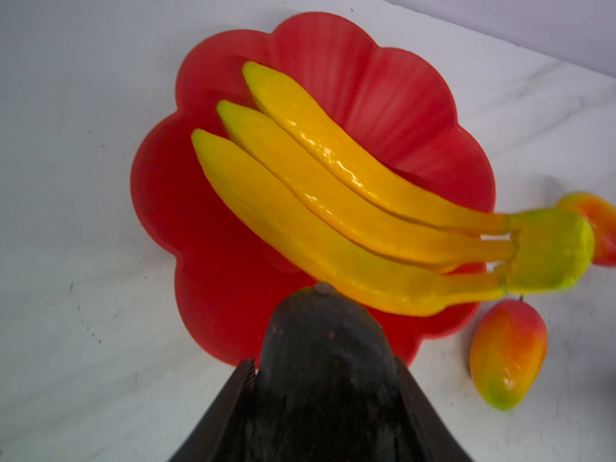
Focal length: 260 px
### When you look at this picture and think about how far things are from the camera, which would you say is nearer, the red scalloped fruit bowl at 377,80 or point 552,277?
point 552,277

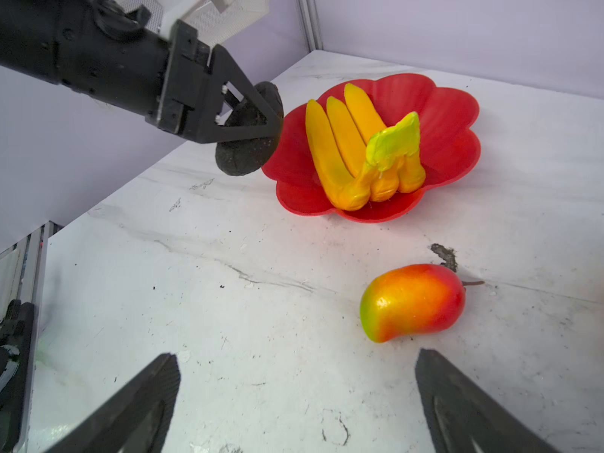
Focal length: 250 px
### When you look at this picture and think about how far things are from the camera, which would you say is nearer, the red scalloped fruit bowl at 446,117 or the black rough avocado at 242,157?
black rough avocado

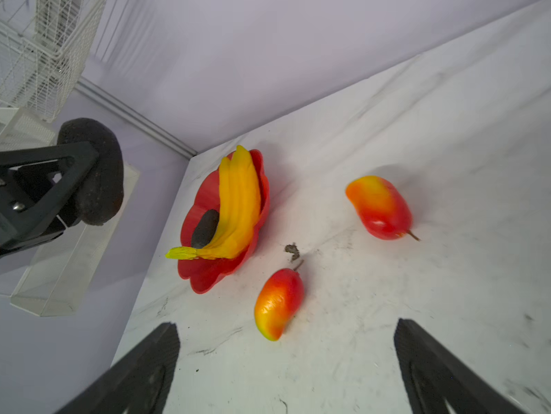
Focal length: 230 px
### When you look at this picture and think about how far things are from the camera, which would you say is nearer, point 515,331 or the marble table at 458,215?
point 515,331

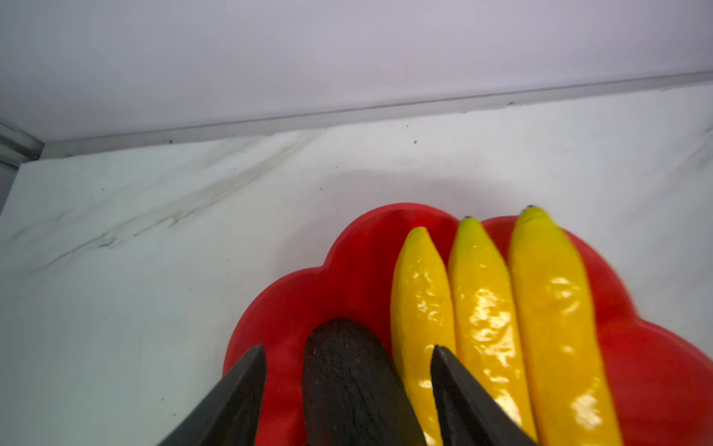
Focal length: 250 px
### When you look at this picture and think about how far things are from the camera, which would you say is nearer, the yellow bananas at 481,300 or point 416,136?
yellow bananas at 481,300

